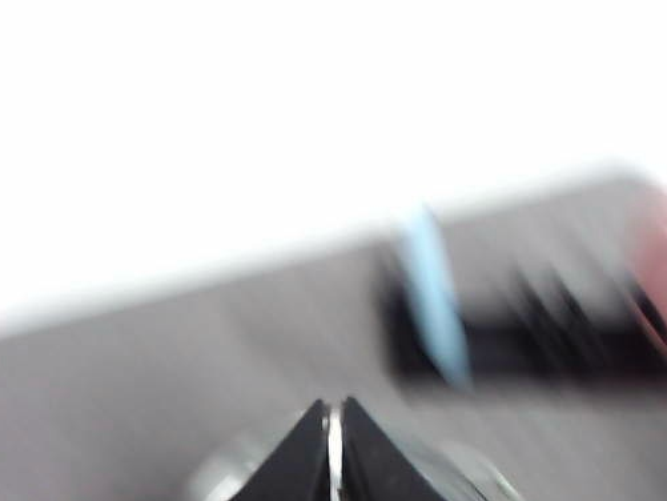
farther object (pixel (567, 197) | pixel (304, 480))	pixel (567, 197)
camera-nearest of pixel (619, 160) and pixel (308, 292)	pixel (308, 292)
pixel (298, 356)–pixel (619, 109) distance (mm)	754
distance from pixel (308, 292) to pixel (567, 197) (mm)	501
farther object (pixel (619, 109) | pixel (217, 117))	pixel (619, 109)
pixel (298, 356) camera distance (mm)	724
